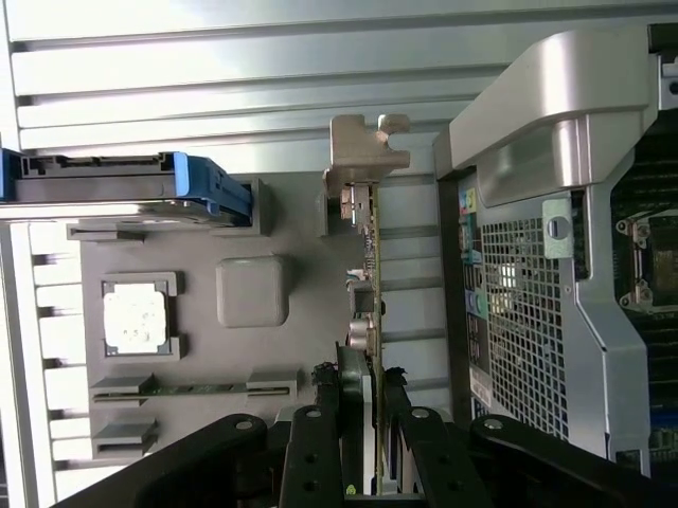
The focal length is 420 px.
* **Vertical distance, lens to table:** 31.7 centimetres
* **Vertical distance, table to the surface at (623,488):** 24.4 centimetres
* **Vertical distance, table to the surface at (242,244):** 0.0 centimetres
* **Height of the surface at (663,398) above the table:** 1.6 centimetres
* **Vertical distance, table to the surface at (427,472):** 24.2 centimetres
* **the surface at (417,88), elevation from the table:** 0.0 centimetres
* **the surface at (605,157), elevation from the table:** 16.3 centimetres
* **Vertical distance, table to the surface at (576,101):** 16.5 centimetres
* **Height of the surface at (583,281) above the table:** 15.0 centimetres
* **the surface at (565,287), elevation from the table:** 14.4 centimetres
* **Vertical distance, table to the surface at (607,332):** 16.1 centimetres
